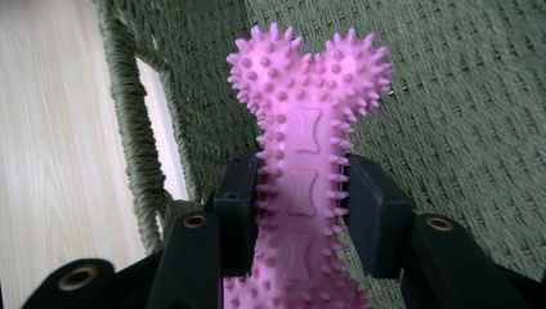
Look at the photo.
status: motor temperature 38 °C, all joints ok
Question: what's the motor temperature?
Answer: 38 °C

Question: I need to know: is pixel <326, 59> nearer the camera than pixel <353, 251> is? Write 1 for yes and 0 for no.
Answer: 1

Question: Find the distance between the pink bone at <308, 129> and the camera. (in inches)
Answer: 3.1

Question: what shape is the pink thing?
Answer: like a dog bone

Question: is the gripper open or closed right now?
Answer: it's partly open, with its fingers on either side of the pink object.

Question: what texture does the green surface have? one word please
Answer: woven

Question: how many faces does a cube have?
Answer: a cube has six faces.

Question: Please determine whether pixel <22, 162> is closer to the camera than pixel <412, 86>. Write 1 for yes and 0 for no.
Answer: 0

